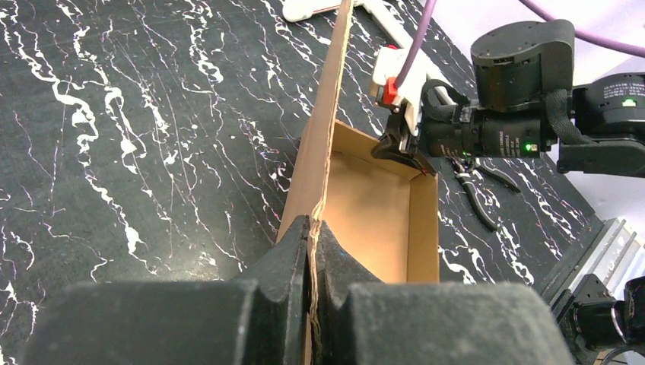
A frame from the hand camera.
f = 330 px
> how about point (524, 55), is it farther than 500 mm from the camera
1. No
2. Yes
1. No
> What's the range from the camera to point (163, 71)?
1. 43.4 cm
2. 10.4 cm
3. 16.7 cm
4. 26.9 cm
1. 43.4 cm
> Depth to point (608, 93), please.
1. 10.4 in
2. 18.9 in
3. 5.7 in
1. 10.4 in
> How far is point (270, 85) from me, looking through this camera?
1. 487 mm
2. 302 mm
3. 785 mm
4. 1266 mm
1. 487 mm
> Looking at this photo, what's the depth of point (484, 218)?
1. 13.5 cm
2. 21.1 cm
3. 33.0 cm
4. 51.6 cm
4. 51.6 cm
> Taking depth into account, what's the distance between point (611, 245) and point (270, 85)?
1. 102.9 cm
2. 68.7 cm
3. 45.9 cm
2. 68.7 cm
